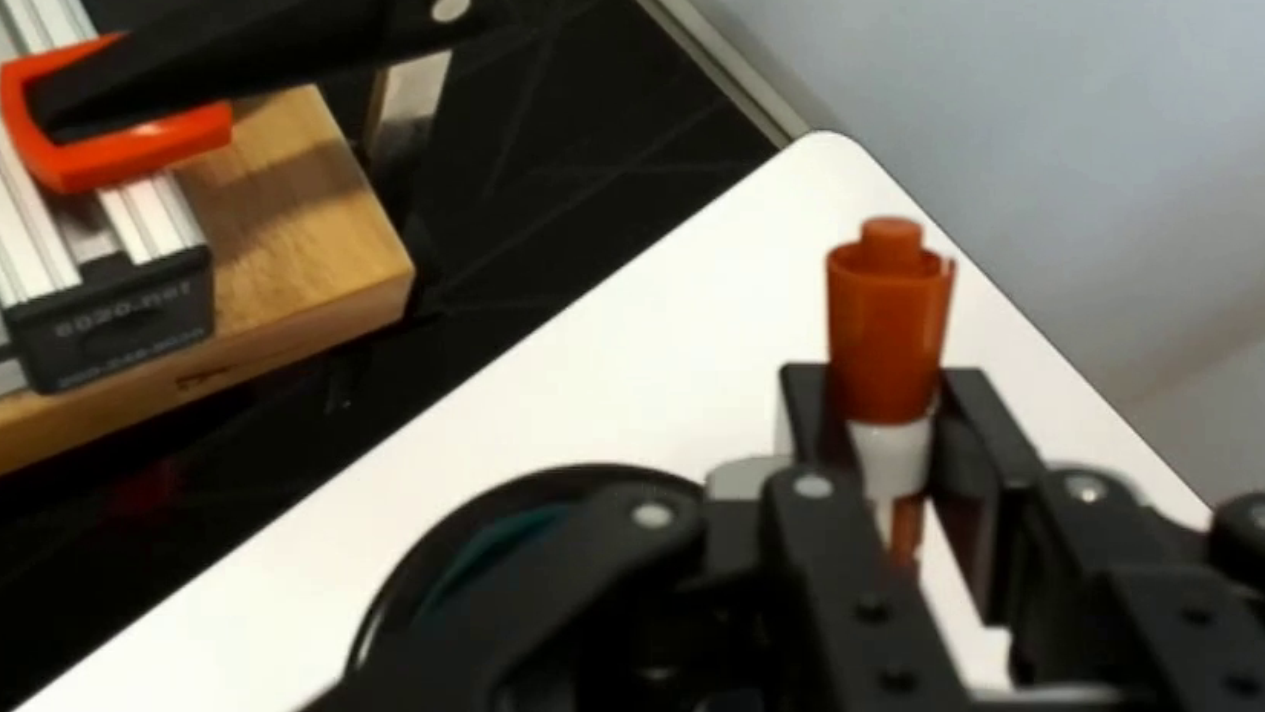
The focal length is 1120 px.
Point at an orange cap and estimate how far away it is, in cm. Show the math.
Pixel: (887, 276)
Endpoints: (891, 218), (891, 423)
Apparent size = 423 - 218 = 205 px
Physical size ~ 3.1 cm
Distance = focal length * physical size / apparent size = 1120 * 3.1 / 205 = 16.9 cm
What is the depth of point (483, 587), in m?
0.109
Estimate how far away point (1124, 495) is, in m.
0.128
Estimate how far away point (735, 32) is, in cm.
143.5
